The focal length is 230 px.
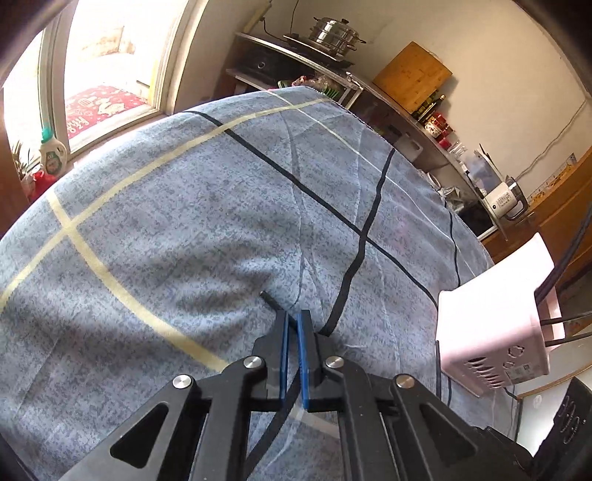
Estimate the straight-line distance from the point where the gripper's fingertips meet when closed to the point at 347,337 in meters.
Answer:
0.039

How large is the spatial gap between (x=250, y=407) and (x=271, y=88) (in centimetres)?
132.6

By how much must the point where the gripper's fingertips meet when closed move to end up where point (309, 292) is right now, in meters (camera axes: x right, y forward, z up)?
(0.010, 0.010, 0.014)

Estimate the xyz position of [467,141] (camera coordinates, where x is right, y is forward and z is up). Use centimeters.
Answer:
(110.6, 97.7, 74.4)

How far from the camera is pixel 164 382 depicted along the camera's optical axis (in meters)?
0.082

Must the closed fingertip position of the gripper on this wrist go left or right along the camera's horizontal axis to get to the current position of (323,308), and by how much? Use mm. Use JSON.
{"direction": "right", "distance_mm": 19}

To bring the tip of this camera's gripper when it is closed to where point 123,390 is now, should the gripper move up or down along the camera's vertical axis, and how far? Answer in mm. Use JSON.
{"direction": "down", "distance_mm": 26}

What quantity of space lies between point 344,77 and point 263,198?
1.035 metres

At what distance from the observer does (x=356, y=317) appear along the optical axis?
147mm

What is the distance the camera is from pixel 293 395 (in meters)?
0.106

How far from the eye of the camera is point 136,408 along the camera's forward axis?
0.226 ft

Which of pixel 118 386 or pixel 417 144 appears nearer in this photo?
pixel 118 386

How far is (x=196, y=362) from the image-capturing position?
94 millimetres

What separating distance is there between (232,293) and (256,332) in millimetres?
25

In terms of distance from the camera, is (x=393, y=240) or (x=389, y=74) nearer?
(x=393, y=240)

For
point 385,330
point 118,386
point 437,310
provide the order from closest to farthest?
1. point 118,386
2. point 385,330
3. point 437,310

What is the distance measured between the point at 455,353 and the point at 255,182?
0.232m

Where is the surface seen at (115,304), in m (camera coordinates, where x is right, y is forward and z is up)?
(-0.089, 0.086, -0.023)

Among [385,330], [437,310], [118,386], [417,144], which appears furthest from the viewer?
[417,144]

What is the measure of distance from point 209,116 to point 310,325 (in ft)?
0.685

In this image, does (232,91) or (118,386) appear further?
(232,91)

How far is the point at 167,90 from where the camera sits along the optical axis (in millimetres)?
828

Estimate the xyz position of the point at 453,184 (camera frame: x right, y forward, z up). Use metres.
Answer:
(1.061, 1.177, 0.493)

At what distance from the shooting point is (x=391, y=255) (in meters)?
0.199

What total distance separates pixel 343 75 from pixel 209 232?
1.120 metres

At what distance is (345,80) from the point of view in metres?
0.764

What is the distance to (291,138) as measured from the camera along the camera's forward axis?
0.722ft
